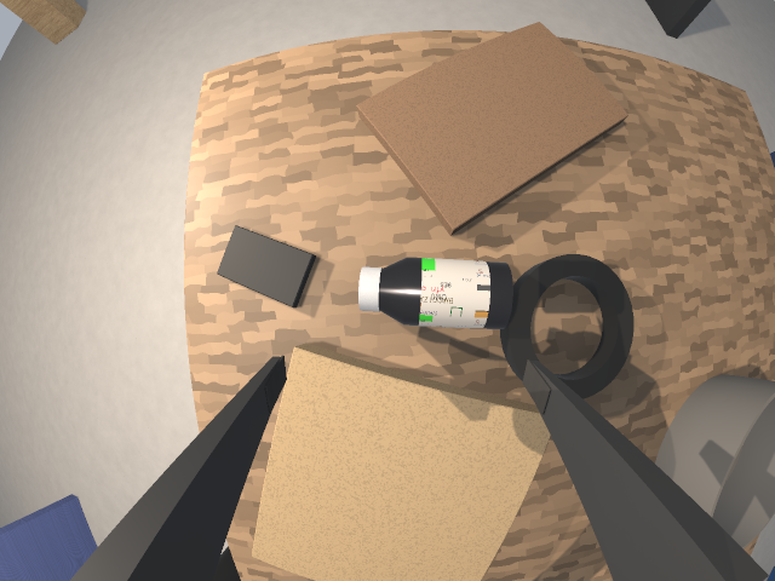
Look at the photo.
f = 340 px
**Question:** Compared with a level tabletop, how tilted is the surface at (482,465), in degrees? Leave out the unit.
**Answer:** 0

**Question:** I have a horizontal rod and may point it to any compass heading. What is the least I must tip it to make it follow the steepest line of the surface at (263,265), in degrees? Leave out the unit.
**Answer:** 0

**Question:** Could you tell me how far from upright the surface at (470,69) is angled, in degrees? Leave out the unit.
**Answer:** 90

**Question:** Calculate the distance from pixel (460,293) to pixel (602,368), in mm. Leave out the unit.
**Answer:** 130

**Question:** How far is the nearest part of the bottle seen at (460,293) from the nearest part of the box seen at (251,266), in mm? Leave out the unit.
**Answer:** 42

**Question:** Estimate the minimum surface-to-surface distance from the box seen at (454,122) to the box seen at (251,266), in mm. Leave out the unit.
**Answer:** 93

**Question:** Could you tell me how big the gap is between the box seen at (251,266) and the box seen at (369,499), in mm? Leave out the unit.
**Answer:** 28

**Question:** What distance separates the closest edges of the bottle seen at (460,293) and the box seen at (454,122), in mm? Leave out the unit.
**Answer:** 22

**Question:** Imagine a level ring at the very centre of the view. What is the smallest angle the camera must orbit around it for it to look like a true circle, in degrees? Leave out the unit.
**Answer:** 5

